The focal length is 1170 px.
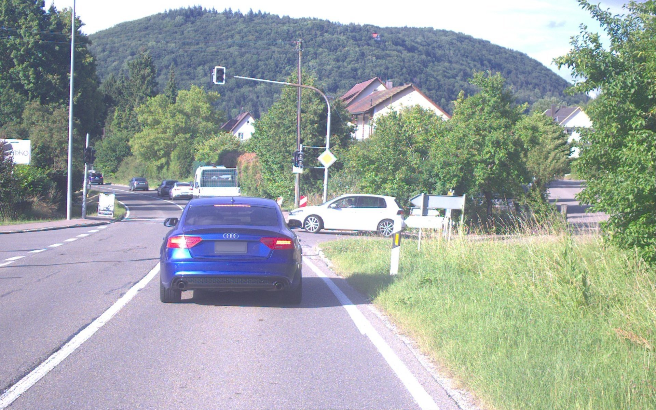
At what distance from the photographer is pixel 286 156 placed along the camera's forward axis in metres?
74.5

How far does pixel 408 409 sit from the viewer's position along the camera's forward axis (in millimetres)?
8086

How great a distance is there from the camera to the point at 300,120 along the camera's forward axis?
72.0 metres

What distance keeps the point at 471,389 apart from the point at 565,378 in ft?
2.68

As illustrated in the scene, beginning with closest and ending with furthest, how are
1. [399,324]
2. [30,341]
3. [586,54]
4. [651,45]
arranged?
[30,341] < [399,324] < [586,54] < [651,45]

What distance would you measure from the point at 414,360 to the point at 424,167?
3694 centimetres

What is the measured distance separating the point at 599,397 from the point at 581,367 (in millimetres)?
1201

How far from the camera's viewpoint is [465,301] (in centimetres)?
1319

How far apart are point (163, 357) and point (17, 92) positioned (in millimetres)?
65863

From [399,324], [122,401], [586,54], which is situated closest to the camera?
[122,401]

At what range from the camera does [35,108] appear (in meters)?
73.7

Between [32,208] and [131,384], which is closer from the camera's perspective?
[131,384]

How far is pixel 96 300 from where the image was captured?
50.1 feet

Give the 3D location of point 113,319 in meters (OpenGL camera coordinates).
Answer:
(-2.39, -1.33, -13.20)

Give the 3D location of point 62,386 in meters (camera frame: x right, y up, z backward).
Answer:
(-1.98, -1.38, -8.79)

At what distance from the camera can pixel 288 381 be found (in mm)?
9225

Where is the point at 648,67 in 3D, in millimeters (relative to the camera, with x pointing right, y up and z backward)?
(4036, 1656, -14657)

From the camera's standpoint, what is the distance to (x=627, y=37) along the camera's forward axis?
1532cm

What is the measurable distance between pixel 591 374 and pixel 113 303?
787 centimetres

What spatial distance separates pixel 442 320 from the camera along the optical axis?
12.1 m

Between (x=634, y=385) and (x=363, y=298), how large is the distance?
8551 millimetres

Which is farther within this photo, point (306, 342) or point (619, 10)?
point (619, 10)

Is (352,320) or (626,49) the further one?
(626,49)
